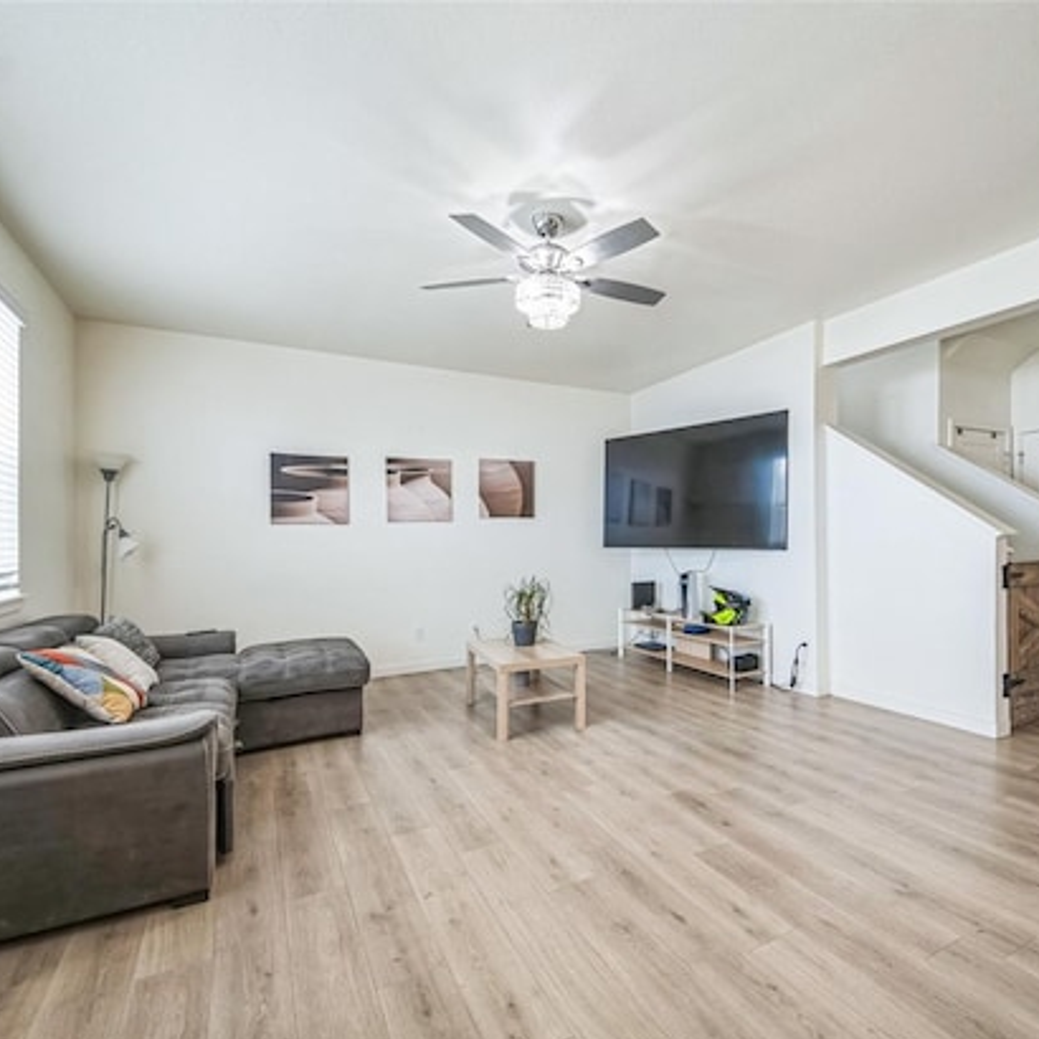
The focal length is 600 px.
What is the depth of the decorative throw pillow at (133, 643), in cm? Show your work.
Opposite edges: (98, 625), (162, 660)
Physical size: about 41.0 cm
Size in pixels = sqrt((162 - 98)^2 + (660 - 625)^2) = 73 px
Distance from the camera = focal length * physical size / size in pixels = 600 * 41.0 / 73 = 337.0 cm
